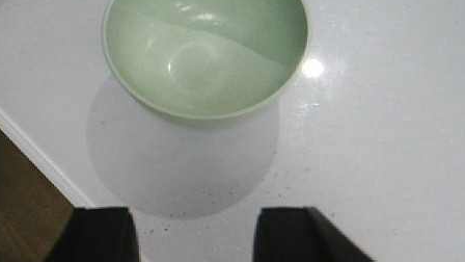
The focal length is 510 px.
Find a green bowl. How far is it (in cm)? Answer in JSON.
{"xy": [206, 27], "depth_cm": 38.9}
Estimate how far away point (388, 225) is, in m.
0.338
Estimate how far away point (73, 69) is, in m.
0.398
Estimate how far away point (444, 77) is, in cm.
39.0
